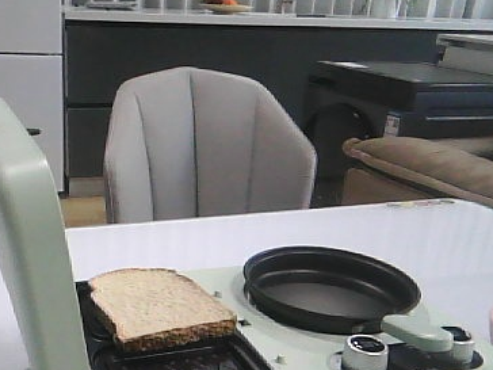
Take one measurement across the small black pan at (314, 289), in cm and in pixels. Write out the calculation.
True span ≈ 15.6 cm
Edges: (245, 276), (415, 305)
Span in pixels = √((415 − 245)² + (305 − 276)²) = 172 px
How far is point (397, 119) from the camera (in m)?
2.074
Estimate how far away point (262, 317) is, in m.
0.592
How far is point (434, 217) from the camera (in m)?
1.080
